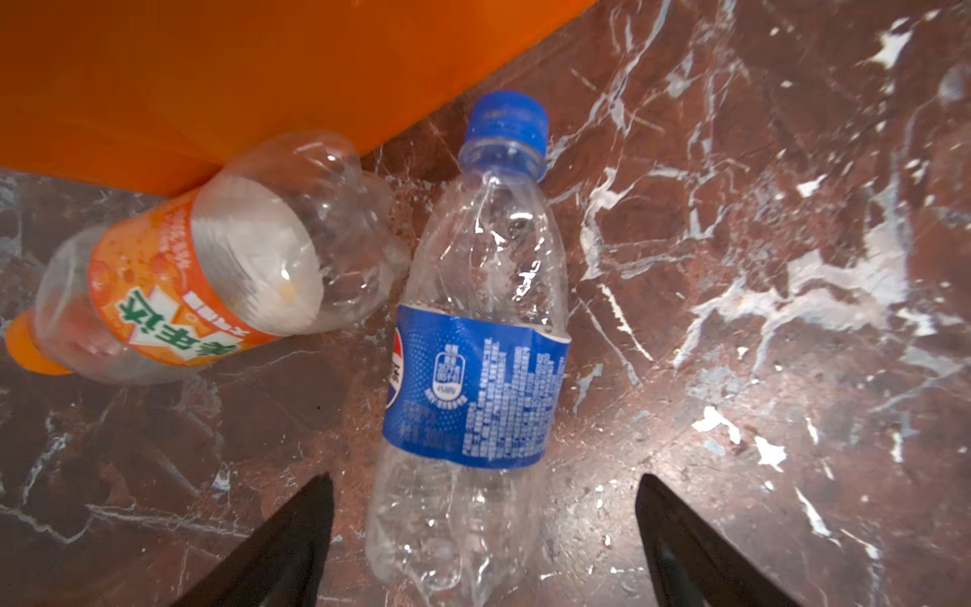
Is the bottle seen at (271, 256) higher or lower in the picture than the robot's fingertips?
Higher
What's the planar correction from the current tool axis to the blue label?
Left: 1 millimetre, up: 23 millimetres
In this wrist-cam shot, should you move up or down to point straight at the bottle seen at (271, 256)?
Up
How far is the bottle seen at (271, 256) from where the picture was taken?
About 104 millimetres
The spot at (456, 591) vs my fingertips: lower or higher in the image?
Lower
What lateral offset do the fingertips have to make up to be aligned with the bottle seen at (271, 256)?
Left: 64 millimetres
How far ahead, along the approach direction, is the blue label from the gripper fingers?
About 22 millimetres
